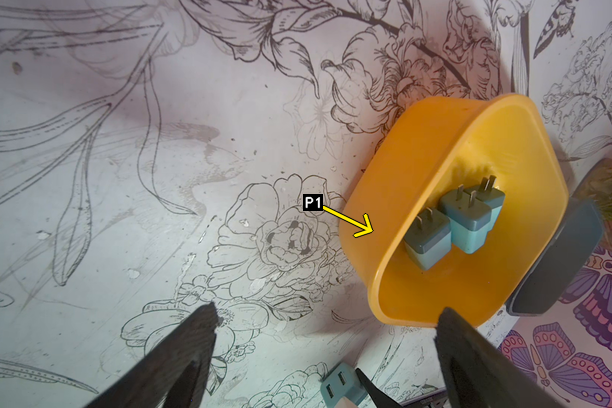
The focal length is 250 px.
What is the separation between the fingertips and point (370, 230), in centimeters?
7.4
